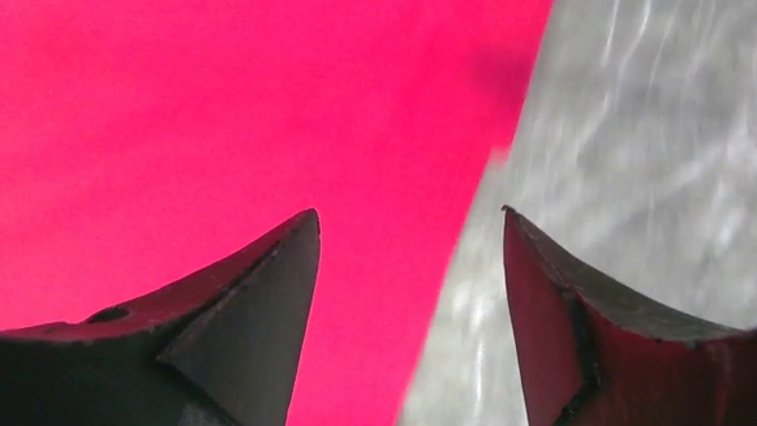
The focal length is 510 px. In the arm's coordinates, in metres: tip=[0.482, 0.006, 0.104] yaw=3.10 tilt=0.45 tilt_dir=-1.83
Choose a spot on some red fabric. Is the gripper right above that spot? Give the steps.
Red fabric: at (250, 37)
Spot straight below the gripper: (396, 113)
Gap right in the picture ≈ -0.059 m
Gap up in the picture ≈ 0.037 m
Picture right, in the arm's axes = (cos(yaw), sin(yaw)) = (cos(3.10), sin(3.10)) = (-0.999, 0.042)
Picture up, in the arm's axes = (-sin(yaw), cos(yaw)) = (-0.042, -0.999)
Move = gap right × picture right + gap up × picture up = -0.059 × (-0.999, 0.042) + 0.037 × (-0.042, -0.999) = (0.057, -0.039) m
New position = tip + move = (0.482, 0.006) + (0.057, -0.039) = (0.539, -0.033) m
Distance to move = √(0.057² + (-0.039)²) = 0.069 m
Lined up (within 0.02 m)? 0.069 ≥ 0.02, so no
